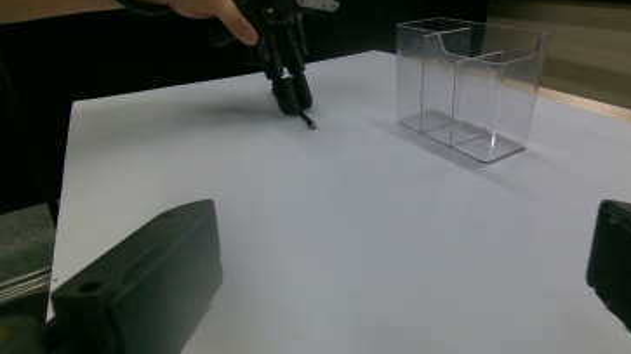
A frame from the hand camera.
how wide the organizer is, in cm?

roughly 12.9 cm

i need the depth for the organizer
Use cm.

roughly 29.7 cm

